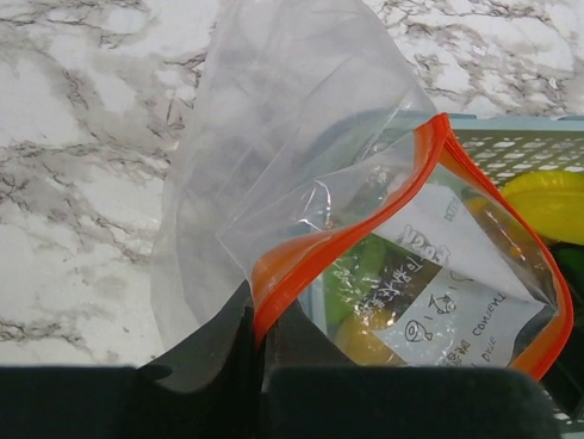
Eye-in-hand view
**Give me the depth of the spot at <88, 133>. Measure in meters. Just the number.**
0.418

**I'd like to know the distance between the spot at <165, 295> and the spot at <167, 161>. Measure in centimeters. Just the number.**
12.0

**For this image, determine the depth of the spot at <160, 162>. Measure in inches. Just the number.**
16.6

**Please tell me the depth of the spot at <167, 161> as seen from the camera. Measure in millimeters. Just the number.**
424

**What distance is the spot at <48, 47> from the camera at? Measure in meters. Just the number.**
0.424

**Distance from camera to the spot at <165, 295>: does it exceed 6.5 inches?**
Yes

